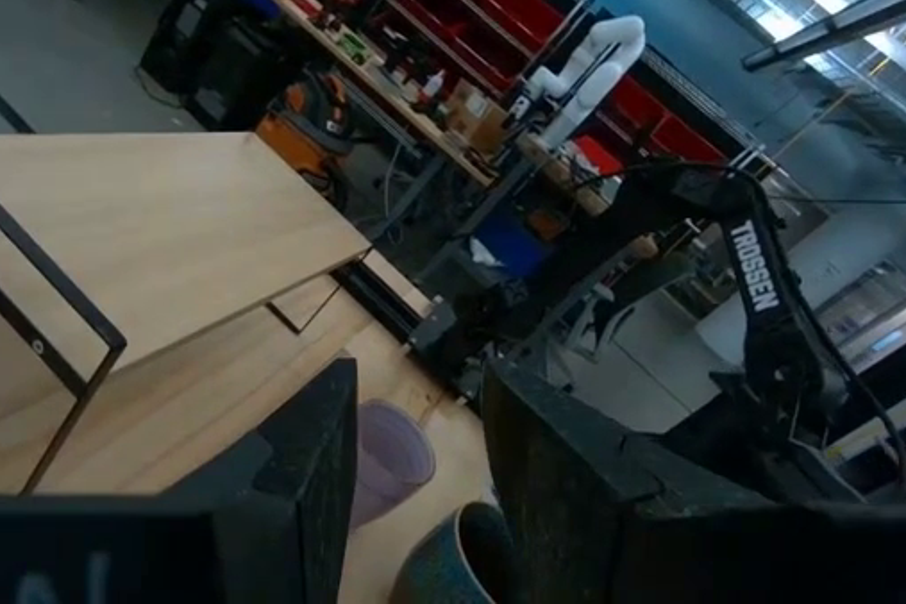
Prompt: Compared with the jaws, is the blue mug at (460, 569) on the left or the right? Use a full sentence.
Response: With the gripper as reference, the blue mug at (460, 569) sits to the right.

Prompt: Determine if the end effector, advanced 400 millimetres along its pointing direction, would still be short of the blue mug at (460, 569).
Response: No

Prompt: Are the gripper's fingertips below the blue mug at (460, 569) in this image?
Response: No.

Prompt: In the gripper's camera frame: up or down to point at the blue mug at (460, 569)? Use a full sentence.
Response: Aiming the end effector at the blue mug at (460, 569) requires, in the camera image, a move down.

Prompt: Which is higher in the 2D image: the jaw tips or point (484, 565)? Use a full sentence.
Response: In the 2D image, the jaw tips appear higher than point (484, 565).

